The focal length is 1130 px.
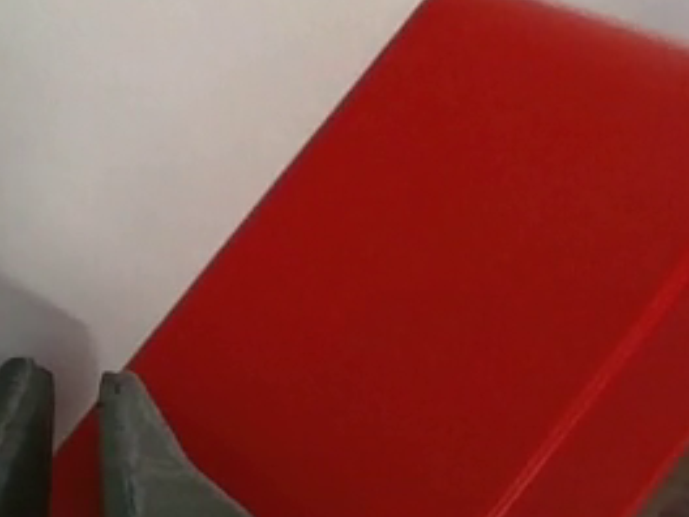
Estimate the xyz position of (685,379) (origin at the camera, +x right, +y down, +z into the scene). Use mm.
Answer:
(37, 13, 135)

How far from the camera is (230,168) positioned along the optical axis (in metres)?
0.153

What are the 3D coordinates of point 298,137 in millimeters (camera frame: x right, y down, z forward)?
(-7, -17, 160)

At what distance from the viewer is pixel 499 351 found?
13.9 cm

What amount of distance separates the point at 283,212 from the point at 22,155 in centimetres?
4.3

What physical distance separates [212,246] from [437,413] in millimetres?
40

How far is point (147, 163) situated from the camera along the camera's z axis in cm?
14.1

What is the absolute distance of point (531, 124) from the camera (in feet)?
0.500

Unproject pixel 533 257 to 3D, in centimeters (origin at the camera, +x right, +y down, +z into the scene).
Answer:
(2.2, 0.0, 14.4)

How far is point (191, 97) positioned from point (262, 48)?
0.48 inches

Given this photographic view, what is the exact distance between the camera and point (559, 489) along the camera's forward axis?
132 millimetres

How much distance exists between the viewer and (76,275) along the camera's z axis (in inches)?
5.57

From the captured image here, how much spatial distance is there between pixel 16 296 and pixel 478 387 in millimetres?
57

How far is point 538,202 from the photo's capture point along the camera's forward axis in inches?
5.78

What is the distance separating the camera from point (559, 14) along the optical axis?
16.1 cm

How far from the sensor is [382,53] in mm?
165

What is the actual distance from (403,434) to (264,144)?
4.4 centimetres
